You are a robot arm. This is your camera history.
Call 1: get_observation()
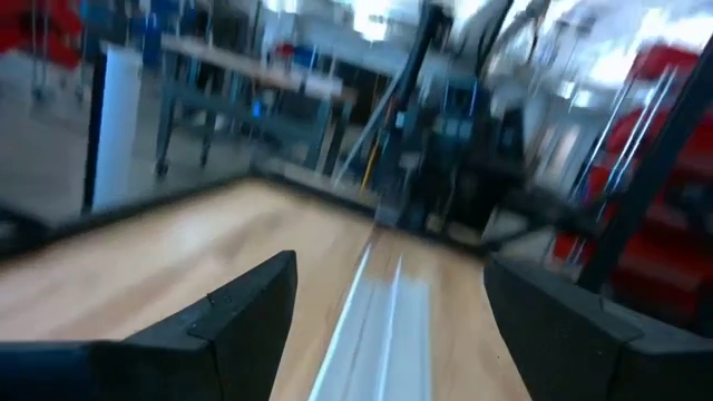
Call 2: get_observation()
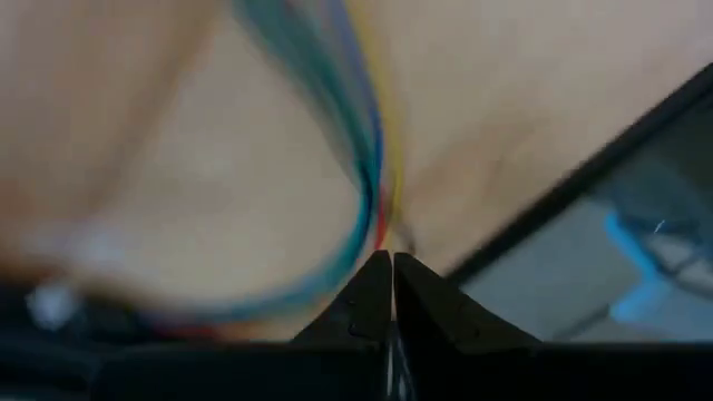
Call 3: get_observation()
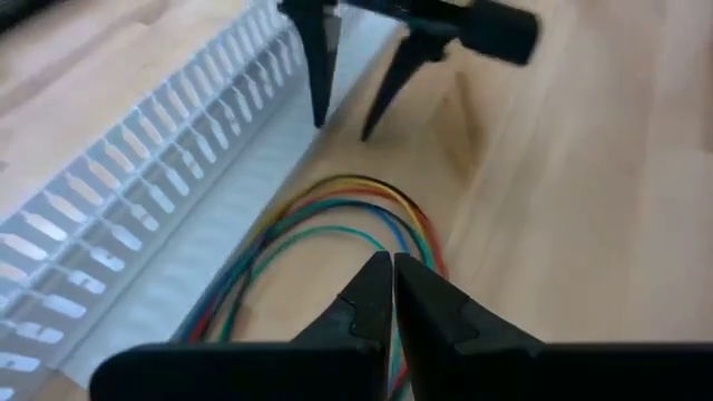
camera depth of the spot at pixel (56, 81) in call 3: 1 foot
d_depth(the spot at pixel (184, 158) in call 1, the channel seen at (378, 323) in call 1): 8 feet
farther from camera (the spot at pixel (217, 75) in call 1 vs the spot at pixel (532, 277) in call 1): the spot at pixel (217, 75) in call 1
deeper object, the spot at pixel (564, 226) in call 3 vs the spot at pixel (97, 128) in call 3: the spot at pixel (97, 128) in call 3
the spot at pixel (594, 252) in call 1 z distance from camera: 2 feet
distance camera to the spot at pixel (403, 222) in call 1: 2 feet
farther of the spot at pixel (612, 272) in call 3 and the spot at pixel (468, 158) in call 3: the spot at pixel (468, 158) in call 3
